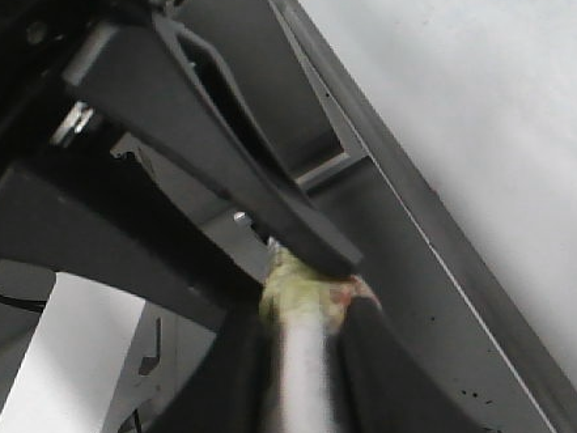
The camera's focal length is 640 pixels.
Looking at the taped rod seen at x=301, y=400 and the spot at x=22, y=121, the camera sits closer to the taped rod seen at x=301, y=400.
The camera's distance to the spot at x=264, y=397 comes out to 9 centimeters.
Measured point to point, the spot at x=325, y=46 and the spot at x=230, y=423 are 36 centimeters apart.
